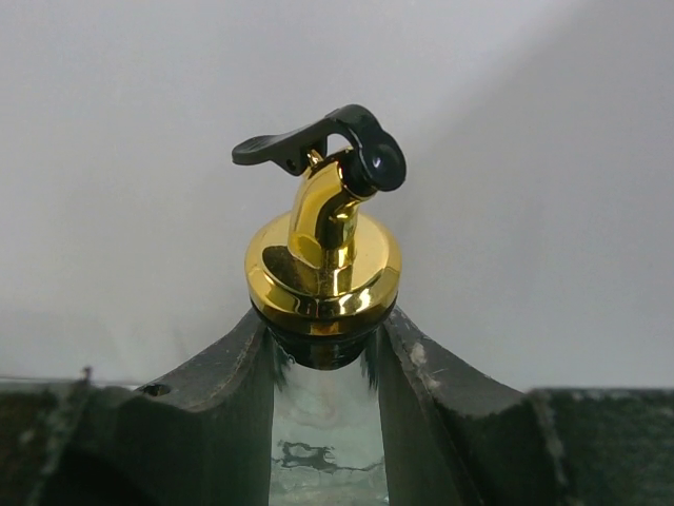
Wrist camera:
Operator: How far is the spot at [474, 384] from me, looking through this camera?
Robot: Maybe 7.9 cm.
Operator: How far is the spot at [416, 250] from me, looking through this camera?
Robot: Maybe 43.0 cm.
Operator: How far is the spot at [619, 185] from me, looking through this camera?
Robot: Maybe 37.9 cm.
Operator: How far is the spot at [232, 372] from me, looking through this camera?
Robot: Maybe 8.4 cm.
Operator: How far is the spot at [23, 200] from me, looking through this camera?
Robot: Maybe 40.0 cm.
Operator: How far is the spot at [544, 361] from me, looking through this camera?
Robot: Maybe 53.6 cm.
